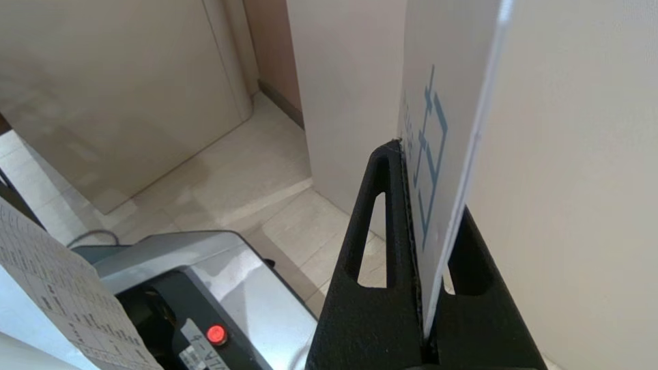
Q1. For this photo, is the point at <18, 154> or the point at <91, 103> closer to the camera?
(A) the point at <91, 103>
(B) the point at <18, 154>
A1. (A) the point at <91, 103>

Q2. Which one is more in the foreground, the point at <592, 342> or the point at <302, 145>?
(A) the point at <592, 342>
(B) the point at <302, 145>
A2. (A) the point at <592, 342>

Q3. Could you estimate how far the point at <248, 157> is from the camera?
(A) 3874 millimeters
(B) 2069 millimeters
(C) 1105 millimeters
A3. (C) 1105 millimeters

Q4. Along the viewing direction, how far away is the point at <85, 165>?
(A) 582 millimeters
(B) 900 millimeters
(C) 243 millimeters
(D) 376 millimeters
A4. (B) 900 millimeters

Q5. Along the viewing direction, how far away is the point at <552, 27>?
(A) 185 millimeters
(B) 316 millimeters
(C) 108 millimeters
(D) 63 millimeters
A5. (B) 316 millimeters

